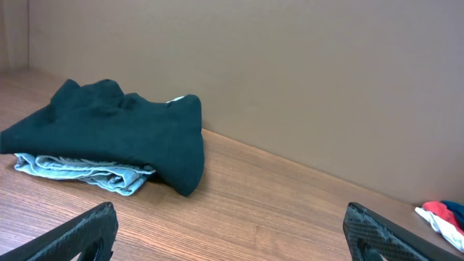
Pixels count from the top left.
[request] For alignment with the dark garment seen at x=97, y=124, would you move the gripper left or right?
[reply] left
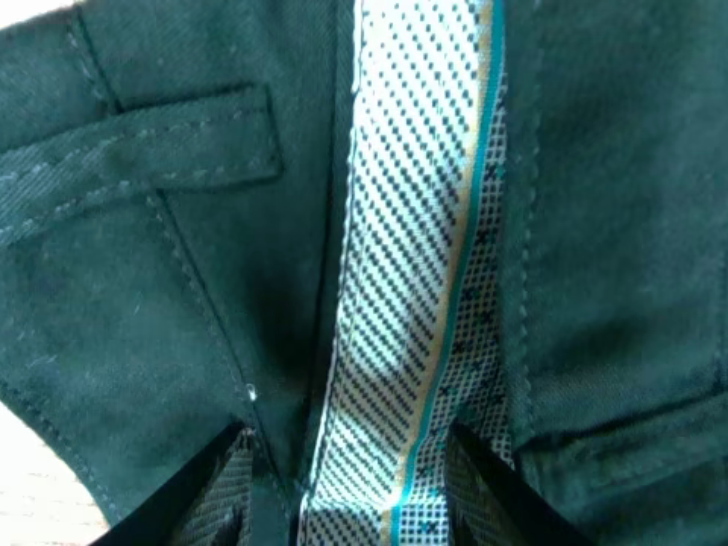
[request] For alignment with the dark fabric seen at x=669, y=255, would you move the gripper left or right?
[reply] right
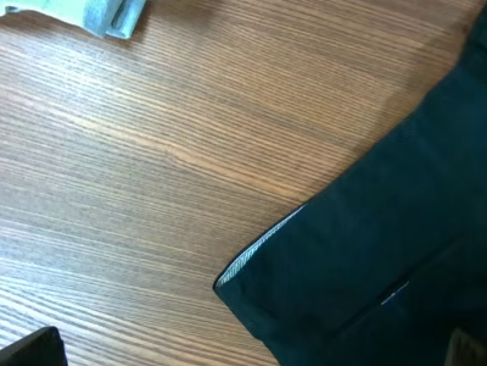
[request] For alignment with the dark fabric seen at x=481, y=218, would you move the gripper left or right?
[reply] right
